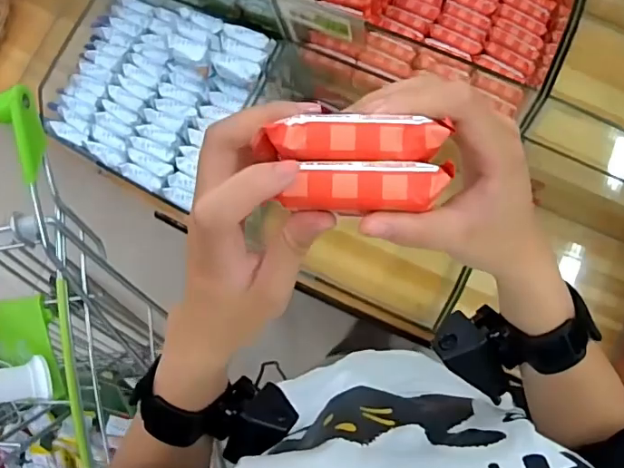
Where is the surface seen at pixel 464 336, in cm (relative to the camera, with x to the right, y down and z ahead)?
(8.9, 6.3, 32.2)

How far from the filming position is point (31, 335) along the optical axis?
2.294 ft

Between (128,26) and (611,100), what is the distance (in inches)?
26.15

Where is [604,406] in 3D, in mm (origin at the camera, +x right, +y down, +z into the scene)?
(194, 126, 331)

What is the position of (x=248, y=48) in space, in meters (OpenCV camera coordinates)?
(-0.077, -0.215, 0.627)

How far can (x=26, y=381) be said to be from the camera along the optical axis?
63.8cm

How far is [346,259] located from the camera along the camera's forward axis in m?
0.849

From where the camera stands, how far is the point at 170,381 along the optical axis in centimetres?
30.6

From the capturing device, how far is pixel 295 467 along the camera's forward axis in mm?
273

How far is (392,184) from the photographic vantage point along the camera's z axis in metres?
0.220

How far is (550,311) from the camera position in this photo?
29.5cm

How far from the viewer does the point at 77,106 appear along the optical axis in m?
0.709

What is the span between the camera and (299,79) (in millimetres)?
689
